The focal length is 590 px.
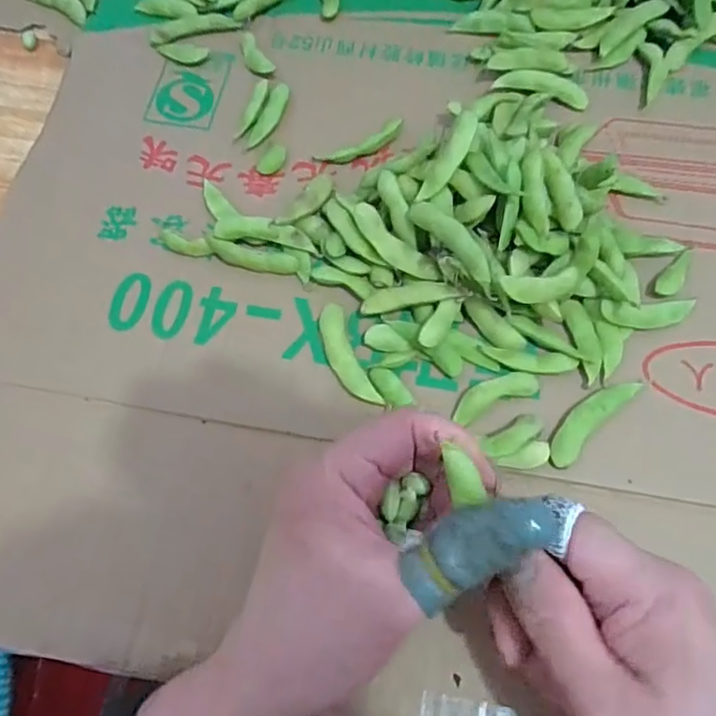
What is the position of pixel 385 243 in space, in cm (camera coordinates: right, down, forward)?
(1.4, -5.9, 30.5)

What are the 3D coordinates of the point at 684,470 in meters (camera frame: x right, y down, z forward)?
(0.154, 0.053, 0.279)

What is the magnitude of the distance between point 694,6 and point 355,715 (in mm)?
438

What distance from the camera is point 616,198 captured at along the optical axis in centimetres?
33.7

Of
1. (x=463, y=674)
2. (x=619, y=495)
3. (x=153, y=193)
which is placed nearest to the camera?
(x=463, y=674)

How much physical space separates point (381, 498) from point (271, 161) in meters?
0.216

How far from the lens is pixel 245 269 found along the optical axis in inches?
12.78

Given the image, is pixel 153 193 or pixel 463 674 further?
pixel 153 193

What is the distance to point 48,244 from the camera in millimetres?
329

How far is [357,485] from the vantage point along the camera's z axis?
215 millimetres

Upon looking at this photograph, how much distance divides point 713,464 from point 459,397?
122 millimetres

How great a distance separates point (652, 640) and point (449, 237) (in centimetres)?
18.7

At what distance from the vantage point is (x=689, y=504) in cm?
27.3

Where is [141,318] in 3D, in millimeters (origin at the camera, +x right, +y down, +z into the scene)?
(-116, -21, 318)

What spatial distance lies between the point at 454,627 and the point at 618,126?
0.297 m

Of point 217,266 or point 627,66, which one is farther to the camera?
point 627,66

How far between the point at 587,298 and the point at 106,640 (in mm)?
282

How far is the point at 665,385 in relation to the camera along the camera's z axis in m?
0.295

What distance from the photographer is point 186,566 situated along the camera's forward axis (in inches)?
10.61

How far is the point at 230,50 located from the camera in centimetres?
38.2

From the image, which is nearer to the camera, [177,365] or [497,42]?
[177,365]

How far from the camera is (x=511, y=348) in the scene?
30.3 centimetres

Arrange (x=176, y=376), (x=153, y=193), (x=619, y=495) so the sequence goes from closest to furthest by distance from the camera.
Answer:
(x=619, y=495) < (x=176, y=376) < (x=153, y=193)
